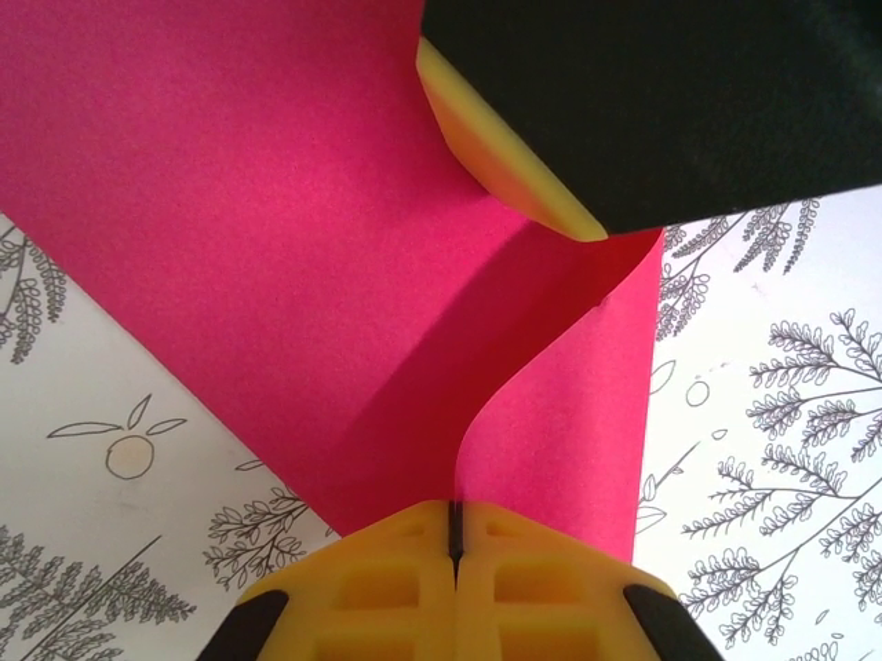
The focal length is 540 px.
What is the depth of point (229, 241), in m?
0.10
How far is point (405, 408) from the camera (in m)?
0.11
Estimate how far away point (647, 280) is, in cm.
11.6
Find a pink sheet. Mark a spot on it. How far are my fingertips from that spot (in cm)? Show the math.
Where the fingertips would meet: pixel (456, 527), depth ≈ 9.4 cm
Pink sheet: pixel (230, 165), depth ≈ 9.6 cm
Ahead = object depth - fingertip depth = 9.6 - 9.4 = 0.2 cm
Right of the fingertips ≈ -4.0 cm
Down from the fingertips ≈ -6.4 cm
Distance = √(ahead² + right² + down²) = √(0.2² + (-4.0)² + (-6.4)²) = 7.5 cm
